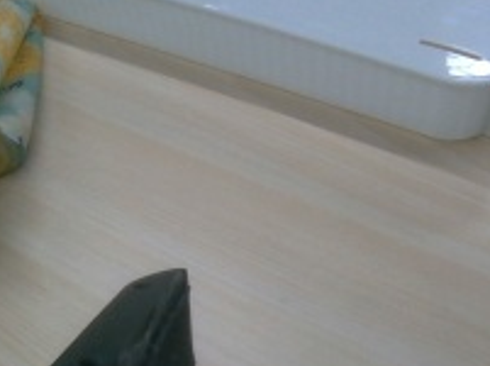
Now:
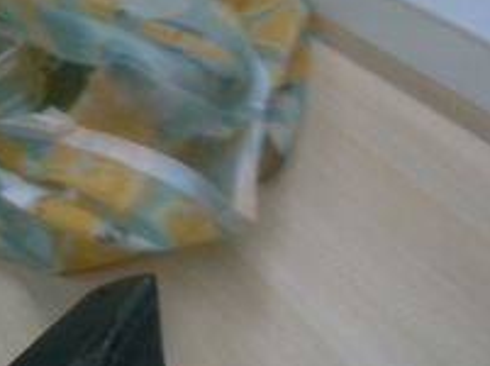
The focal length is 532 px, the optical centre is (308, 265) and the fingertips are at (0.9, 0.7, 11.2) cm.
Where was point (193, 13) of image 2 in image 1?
out of view
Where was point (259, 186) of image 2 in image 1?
out of view
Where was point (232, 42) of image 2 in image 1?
out of view
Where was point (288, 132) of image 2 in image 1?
[22, 123]
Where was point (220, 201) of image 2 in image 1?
out of view
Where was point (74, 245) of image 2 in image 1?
out of view
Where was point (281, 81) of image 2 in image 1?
out of view
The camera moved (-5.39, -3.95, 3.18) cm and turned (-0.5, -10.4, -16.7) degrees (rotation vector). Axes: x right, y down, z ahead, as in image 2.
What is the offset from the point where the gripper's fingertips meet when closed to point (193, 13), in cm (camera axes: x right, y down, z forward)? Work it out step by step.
Match in image 1: out of view, so can't triangulate
Estimated depth ≈ 20.4 cm
Right of the camera = (x - centre x) * depth / focal length = (193 - 308) * 20.4 / 532 = -4.4 cm
Down from the camera = (y - centre y) * depth / focal length = (13 - 265) * 20.4 / 532 = -9.7 cm
Offset = (right, down, depth) - fingertips = (-4.4, -9.7, 20.4) - (0.9, 0.7, 11.2) = (-5.3, -10.4, 9.2) cm
Would the fingertips close on that exact spot? no
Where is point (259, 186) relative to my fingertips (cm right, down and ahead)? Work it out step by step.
Match in image 1: out of view, so can't triangulate
Estimated depth ≈ 23.0 cm
Right of the camera = (x - centre x) * depth / focal length = (259 - 308) * 23.0 / 532 = -2.1 cm
Down from the camera = (y - centre y) * depth / focal length = (186 - 265) * 23.0 / 532 = -3.4 cm
Offset = (right, down, depth) - fingertips = (-2.1, -3.4, 23.0) - (0.9, 0.7, 11.2) = (-3.0, -4.1, 11.8) cm
Would the fingertips close on that exact spot? no
